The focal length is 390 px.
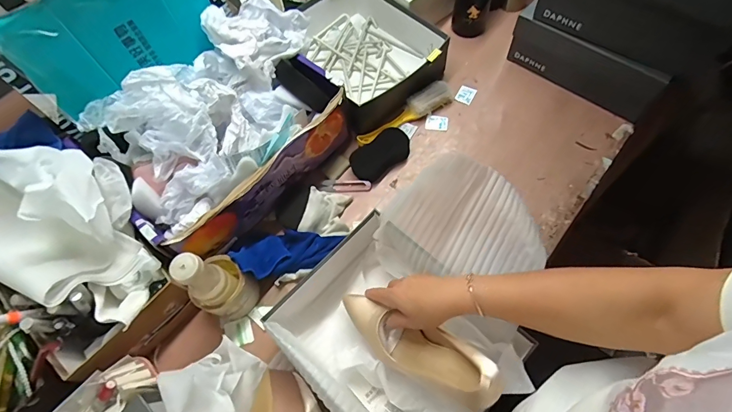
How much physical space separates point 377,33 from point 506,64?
0.999 feet

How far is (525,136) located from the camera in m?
0.800

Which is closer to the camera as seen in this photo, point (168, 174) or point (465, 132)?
point (168, 174)

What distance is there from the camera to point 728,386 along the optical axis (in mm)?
218

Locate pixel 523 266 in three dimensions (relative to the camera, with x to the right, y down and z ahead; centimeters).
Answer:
(22.5, 8.6, 56.2)

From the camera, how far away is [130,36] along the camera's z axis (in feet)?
2.081

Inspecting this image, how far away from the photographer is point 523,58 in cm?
84.6

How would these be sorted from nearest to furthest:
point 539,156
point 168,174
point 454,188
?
point 454,188
point 168,174
point 539,156

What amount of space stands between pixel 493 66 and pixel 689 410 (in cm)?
77.5

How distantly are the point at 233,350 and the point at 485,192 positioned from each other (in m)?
0.424

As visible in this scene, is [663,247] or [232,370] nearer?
[232,370]

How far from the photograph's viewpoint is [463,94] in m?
0.837

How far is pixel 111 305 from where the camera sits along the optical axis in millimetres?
595

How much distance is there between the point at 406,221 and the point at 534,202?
0.264 meters

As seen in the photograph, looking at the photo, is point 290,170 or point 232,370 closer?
point 232,370

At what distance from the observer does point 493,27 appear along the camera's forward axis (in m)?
0.887

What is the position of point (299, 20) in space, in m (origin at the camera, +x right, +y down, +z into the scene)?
(-0.122, -0.342, 0.721)

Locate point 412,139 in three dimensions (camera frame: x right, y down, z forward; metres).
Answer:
(0.093, -0.134, 0.788)

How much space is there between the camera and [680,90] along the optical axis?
0.898 m

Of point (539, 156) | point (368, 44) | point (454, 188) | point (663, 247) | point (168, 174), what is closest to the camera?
point (454, 188)

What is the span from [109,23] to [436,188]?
558 mm

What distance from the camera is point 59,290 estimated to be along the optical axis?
52.6 cm

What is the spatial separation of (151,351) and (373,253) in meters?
0.396
